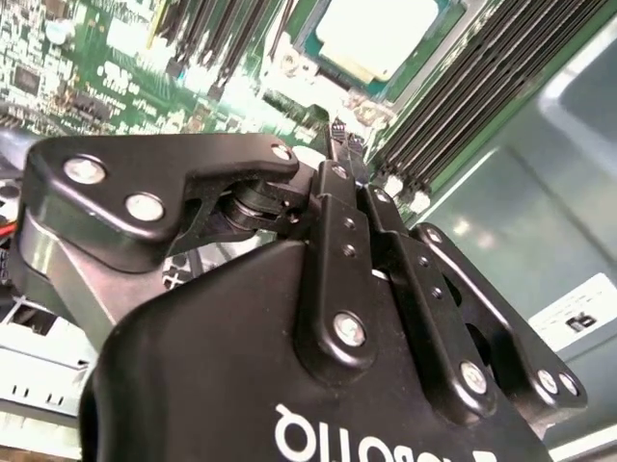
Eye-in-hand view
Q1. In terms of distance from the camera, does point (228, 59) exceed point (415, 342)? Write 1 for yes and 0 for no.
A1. 1

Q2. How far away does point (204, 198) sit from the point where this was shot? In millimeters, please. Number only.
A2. 100

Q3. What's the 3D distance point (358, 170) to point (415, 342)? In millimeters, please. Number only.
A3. 79

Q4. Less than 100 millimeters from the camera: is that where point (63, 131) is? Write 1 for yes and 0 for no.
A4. 0

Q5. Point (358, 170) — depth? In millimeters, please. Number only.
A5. 147

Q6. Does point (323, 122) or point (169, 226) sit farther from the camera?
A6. point (323, 122)

